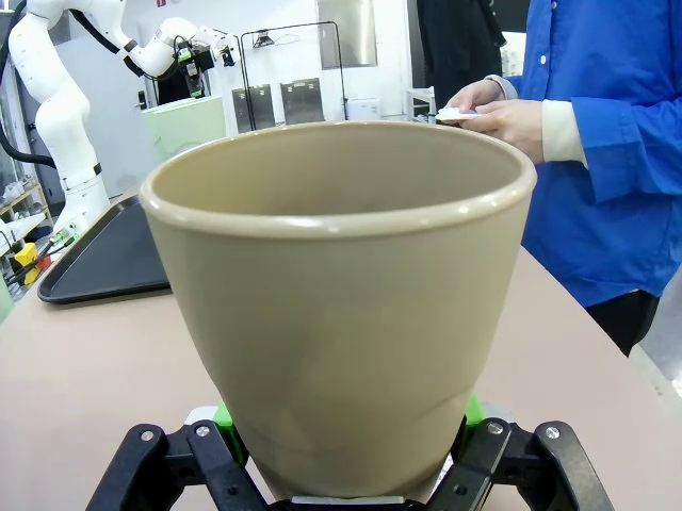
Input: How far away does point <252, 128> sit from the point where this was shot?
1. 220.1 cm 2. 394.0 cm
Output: 2
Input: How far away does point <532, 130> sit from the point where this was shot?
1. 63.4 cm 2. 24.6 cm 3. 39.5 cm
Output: 3
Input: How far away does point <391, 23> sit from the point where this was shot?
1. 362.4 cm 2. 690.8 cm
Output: 1
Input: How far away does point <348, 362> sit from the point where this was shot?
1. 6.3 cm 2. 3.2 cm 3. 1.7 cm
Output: 1
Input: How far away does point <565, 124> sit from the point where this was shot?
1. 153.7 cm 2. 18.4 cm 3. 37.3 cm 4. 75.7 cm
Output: 3
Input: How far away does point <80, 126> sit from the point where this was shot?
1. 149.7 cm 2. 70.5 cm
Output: 2
